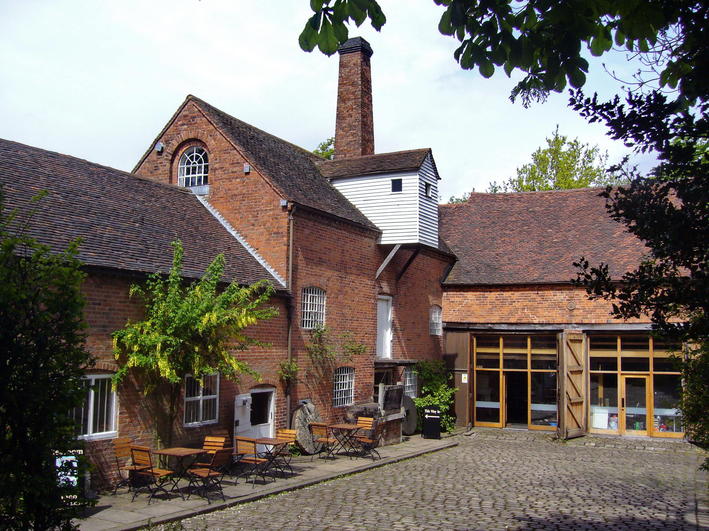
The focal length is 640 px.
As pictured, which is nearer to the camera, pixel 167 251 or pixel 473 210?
pixel 167 251

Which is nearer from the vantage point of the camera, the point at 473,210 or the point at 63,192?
the point at 63,192

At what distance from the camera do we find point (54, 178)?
13016 millimetres

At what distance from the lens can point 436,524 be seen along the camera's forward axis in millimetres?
9070

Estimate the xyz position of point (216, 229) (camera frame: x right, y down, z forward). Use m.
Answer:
(-3.44, -0.90, 16.05)

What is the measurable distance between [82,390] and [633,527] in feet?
25.6

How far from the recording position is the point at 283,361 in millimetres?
14906

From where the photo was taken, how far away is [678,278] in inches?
187

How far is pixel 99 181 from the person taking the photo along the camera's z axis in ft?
46.5

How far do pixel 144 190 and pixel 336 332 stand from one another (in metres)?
6.01

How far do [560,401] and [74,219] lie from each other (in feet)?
48.2

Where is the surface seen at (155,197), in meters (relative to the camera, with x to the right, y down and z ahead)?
(-4.77, -1.62, 15.38)

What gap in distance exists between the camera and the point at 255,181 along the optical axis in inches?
637

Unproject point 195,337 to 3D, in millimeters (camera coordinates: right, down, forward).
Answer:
(-2766, 1257, 11148)

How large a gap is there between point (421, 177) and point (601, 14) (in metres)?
14.2

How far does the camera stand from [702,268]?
4586 mm

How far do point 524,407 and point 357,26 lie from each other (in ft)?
62.9

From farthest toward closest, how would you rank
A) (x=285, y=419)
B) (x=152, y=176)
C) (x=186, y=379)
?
1. (x=152, y=176)
2. (x=285, y=419)
3. (x=186, y=379)

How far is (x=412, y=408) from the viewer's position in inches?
755

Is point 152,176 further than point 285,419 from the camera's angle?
Yes

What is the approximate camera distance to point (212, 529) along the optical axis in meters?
8.59

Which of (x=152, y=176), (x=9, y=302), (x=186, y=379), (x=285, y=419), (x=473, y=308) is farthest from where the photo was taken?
(x=473, y=308)

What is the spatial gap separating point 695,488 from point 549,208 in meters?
13.8
